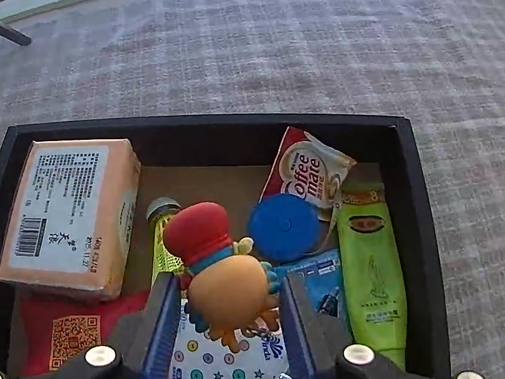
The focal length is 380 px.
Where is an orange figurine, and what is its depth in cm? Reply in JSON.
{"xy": [232, 290], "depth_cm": 11.3}
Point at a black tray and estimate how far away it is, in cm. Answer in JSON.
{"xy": [222, 140], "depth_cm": 28.5}
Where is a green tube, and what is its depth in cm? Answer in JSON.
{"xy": [368, 247], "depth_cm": 25.3}
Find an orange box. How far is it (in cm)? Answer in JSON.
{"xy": [76, 193], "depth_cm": 24.5}
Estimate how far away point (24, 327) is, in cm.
23.0
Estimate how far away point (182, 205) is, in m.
0.292
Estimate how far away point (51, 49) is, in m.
0.398
